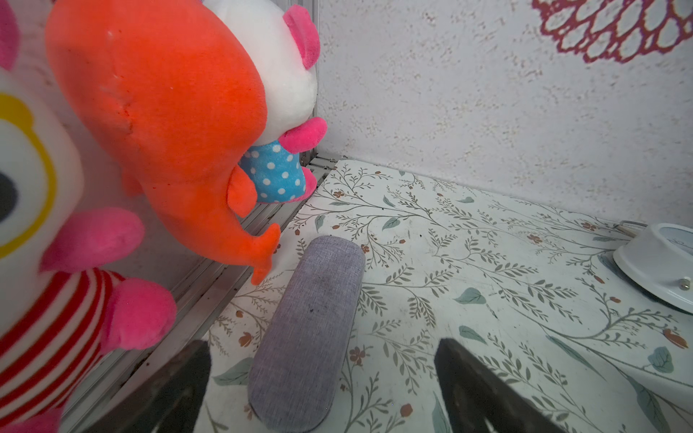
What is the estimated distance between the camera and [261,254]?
0.746 ft

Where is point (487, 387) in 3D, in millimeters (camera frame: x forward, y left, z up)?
(68, -45, -46)

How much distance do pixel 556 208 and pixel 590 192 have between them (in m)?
0.07

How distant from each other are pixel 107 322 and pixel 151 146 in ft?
0.30

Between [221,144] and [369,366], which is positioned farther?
[369,366]

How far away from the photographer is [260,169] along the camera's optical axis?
245 millimetres

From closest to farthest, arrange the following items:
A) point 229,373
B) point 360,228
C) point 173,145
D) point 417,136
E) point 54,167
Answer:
1. point 54,167
2. point 173,145
3. point 229,373
4. point 360,228
5. point 417,136

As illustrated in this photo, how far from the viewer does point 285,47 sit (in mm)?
180

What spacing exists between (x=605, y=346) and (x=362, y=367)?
210 millimetres

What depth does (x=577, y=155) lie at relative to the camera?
0.35m

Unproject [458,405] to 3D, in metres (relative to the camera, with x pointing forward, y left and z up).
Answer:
(0.082, -0.044, -0.061)

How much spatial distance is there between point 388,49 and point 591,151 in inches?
12.49

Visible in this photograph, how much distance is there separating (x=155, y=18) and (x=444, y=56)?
0.35 meters

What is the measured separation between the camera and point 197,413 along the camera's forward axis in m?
0.09

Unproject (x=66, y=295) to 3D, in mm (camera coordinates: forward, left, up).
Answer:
(108, 118, -34)

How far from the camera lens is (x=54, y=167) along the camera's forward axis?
0.09m

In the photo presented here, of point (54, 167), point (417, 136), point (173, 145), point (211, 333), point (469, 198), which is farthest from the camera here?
point (417, 136)

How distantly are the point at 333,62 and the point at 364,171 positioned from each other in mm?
178

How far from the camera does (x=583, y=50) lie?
289mm

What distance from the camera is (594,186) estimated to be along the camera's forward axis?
1.173 ft

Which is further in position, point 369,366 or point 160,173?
point 369,366

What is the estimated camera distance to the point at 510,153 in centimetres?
37.6

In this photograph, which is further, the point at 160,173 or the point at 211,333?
the point at 211,333
